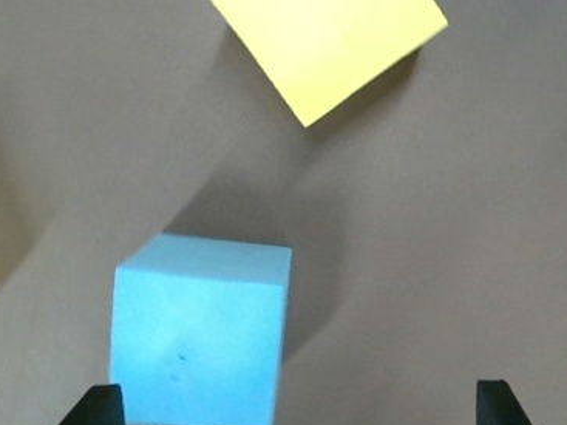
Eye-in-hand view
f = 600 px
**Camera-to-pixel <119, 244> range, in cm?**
28 cm.

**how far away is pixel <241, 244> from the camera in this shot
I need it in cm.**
27 cm.

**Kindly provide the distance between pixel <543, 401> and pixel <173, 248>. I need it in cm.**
19 cm.

